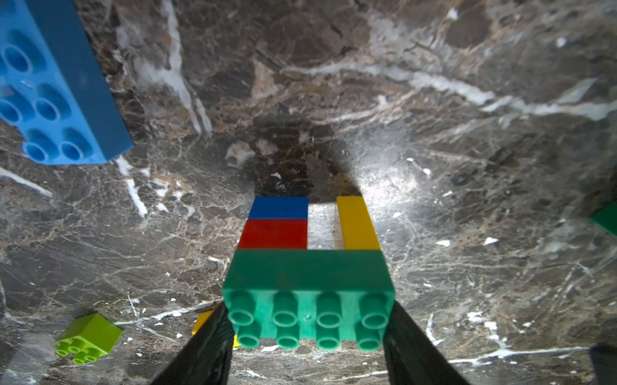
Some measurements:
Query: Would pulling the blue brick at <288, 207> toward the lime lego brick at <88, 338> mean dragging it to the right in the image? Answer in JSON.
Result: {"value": "no"}
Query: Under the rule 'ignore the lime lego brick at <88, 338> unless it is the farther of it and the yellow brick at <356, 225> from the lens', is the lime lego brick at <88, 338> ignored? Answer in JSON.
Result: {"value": "no"}
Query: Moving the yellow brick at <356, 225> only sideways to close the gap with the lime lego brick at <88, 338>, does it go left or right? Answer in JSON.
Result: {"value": "left"}
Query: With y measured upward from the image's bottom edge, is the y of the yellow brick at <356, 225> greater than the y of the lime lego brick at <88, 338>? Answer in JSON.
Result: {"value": "yes"}
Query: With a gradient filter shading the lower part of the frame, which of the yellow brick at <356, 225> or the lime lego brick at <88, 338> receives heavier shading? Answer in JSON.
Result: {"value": "the lime lego brick"}
